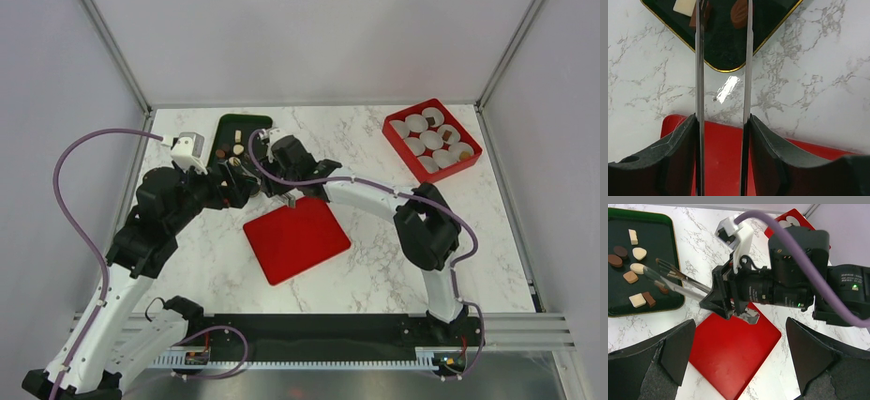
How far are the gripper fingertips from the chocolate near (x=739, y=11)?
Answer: About 0.142 metres
